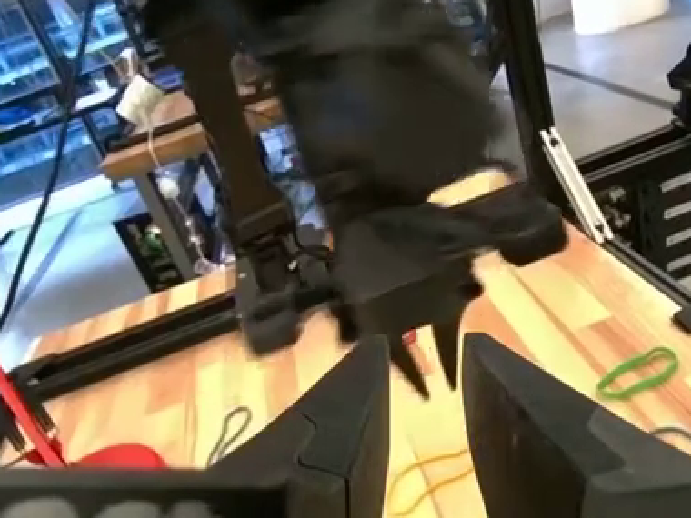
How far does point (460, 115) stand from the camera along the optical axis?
227 millimetres

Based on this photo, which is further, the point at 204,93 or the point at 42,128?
the point at 42,128

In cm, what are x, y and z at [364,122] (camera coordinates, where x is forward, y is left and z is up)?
(21.7, -0.7, 5.0)

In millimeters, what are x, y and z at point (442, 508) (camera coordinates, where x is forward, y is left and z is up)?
(431, -72, -184)

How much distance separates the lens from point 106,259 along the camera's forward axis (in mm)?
3595

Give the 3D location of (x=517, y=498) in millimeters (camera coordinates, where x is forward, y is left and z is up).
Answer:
(76, -23, -31)

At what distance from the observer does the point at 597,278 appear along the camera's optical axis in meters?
0.606

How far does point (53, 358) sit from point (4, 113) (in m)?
4.064

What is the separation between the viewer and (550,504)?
0.215ft

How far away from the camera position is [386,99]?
21.8 cm

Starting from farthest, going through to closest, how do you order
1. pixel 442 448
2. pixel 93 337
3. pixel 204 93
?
pixel 93 337
pixel 204 93
pixel 442 448

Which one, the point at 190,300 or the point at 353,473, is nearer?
the point at 353,473

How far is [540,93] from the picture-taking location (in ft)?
2.234

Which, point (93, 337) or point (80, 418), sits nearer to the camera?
point (80, 418)

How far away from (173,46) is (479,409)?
490 mm

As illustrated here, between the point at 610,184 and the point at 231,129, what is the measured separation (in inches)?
19.56

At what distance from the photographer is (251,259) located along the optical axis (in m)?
0.736

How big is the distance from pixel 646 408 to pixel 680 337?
0.091 m

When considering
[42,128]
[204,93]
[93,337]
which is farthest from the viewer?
[42,128]

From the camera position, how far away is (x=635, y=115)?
309.9cm

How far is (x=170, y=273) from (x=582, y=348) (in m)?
2.326

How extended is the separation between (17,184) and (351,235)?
4990mm

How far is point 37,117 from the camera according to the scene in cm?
409.8
